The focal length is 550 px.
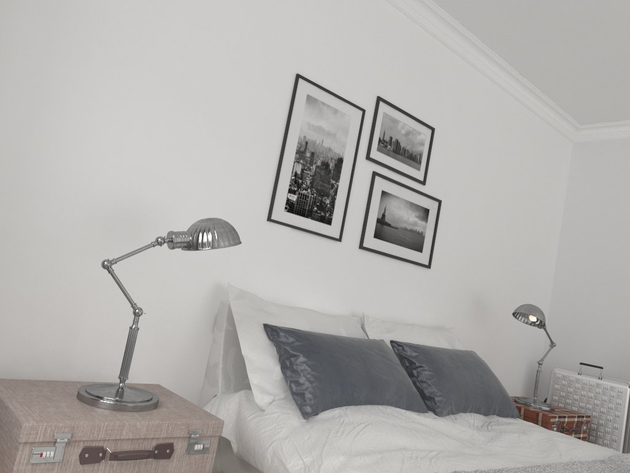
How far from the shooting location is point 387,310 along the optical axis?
3.52 meters

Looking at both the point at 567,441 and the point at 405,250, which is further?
the point at 405,250

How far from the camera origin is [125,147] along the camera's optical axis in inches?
92.0

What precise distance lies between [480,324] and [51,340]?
3127mm

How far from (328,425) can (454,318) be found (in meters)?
2.14

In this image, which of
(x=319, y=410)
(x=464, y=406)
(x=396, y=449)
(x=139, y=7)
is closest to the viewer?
(x=396, y=449)

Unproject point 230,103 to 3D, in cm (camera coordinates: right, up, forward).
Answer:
(-41, 65, 267)

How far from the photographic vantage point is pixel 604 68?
3.96m

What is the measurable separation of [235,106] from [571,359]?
376cm

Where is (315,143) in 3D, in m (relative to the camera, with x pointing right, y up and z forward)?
(0.01, 0.52, 3.04)

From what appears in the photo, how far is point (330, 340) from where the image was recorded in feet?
8.28

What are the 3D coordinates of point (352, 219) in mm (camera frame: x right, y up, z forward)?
(223, 101, 3262)

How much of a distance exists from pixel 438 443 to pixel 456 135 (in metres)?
2.37

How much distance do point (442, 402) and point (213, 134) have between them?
5.77ft

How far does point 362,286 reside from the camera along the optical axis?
11.0 ft

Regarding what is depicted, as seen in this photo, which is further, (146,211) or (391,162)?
(391,162)

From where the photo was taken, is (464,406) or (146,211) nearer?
(146,211)

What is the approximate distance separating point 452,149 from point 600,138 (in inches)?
76.8

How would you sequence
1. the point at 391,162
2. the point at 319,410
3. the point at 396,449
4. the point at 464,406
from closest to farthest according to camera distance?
the point at 396,449, the point at 319,410, the point at 464,406, the point at 391,162

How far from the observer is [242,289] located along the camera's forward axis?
2646mm

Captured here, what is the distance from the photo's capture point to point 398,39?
3.47 metres

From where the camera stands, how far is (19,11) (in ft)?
6.73

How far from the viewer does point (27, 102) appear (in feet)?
6.82
